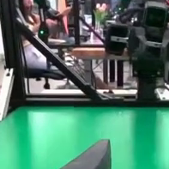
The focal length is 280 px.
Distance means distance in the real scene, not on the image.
| distance between the spot at pixel (111,119) and the spot at pixel (165,109) | 16.1 cm |
| distance between the spot at pixel (3,80) and the spot at pixel (156,33) | 44.9 cm |
| distance between the spot at pixel (73,95) and the spot at pixel (55,112) | 10.8 cm |
| the spot at pixel (156,33) or the spot at pixel (111,119) in front | the spot at pixel (156,33) |
| the spot at pixel (81,160) depth from viewpoint | 8.4 cm |
| the spot at pixel (165,109) depth | 74.7 cm |
| range to the spot at pixel (73,95) | 86.9 cm |
